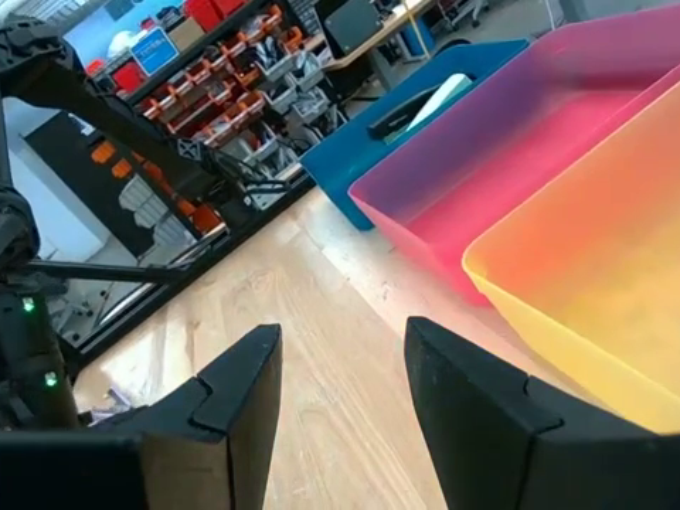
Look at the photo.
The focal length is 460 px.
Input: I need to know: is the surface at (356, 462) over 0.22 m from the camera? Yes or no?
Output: Yes
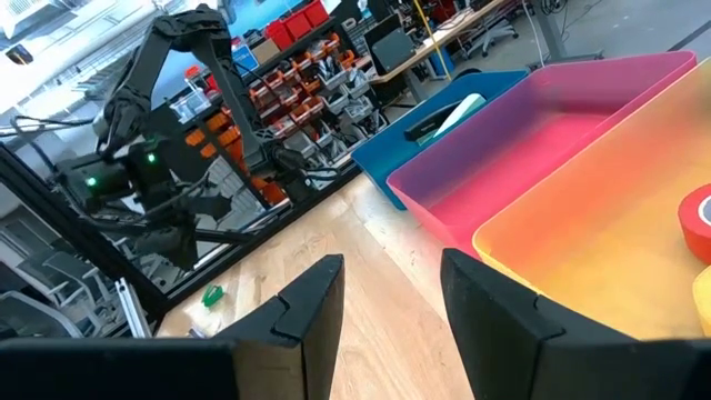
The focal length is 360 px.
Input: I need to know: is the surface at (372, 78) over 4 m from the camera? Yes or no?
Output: No
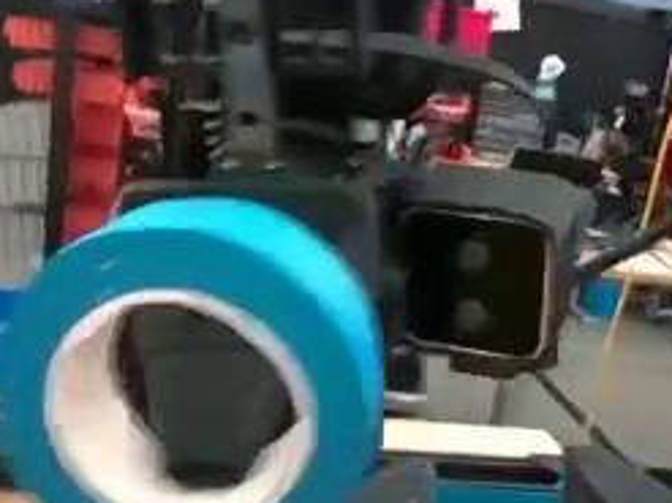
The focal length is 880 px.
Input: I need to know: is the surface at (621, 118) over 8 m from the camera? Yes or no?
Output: No
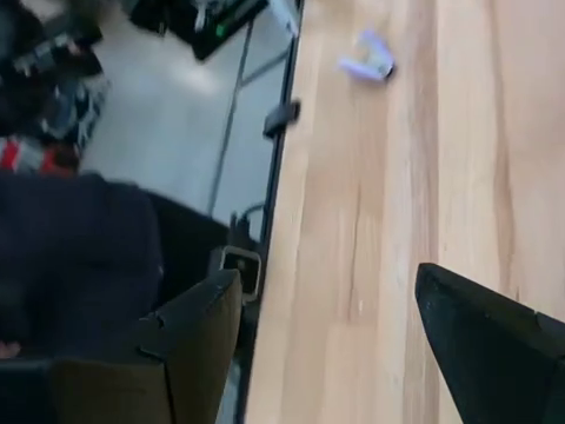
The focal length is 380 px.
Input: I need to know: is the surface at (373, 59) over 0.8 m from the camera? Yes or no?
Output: No
